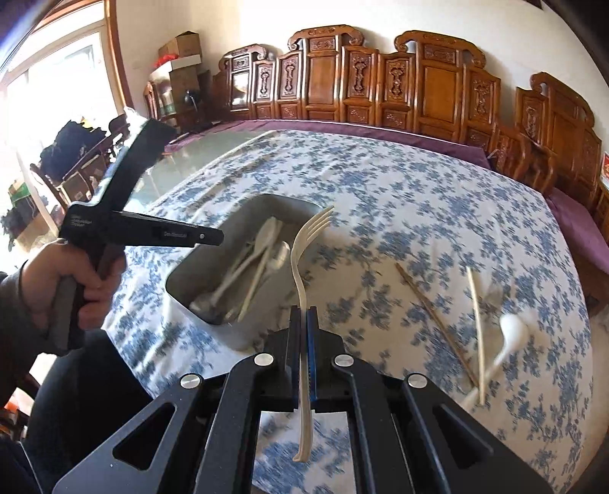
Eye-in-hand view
point column 226, row 318 or point column 260, row 434 in front: Point column 260, row 434
point column 186, row 170 or point column 384, row 170 in front: Point column 384, row 170
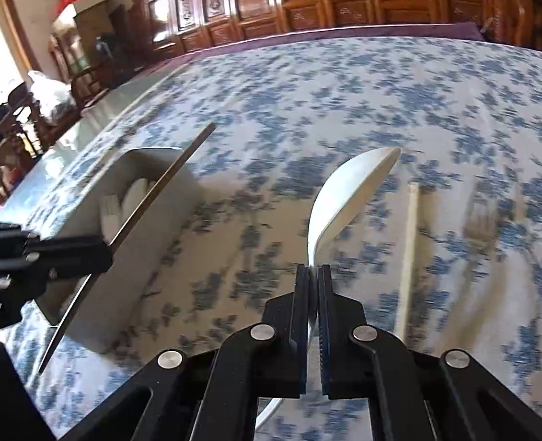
point column 455, row 306 or point column 273, row 107 in front: Point column 455, row 306
point column 510, row 193 or point column 304, row 150 in front: Point column 510, row 193
